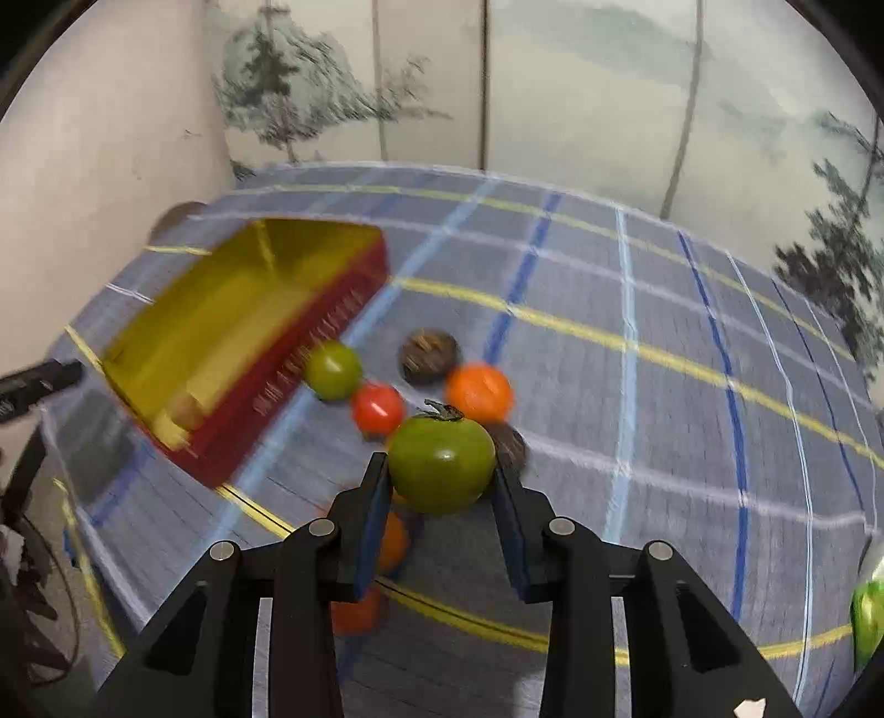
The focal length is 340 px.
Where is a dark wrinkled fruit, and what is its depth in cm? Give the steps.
Location: (431, 352)
Endpoints: (399, 357), (459, 357)
Size in the image = 459 - 399 = 60 px
Real size: about 3.8 cm
Depth = focal length * real size / size in the image = 340 * 3.8 / 60 = 21.5 cm
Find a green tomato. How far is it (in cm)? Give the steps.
Location: (332, 372)
Endpoints: (320, 398), (346, 346)
Size in the image = sqrt((346 - 320)^2 + (398 - 346)^2) = 58 px
Real size: about 3.5 cm
Depth = focal length * real size / size in the image = 340 * 3.5 / 58 = 20.5 cm
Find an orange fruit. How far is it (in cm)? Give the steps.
Location: (480, 390)
Endpoints: (448, 379), (513, 405)
Size in the image = sqrt((513 - 448)^2 + (405 - 379)^2) = 70 px
Real size: about 3.9 cm
Depth = focal length * real size / size in the image = 340 * 3.9 / 70 = 18.9 cm
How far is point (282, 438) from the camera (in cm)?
19.6
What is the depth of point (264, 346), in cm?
17.8
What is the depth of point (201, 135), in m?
1.079
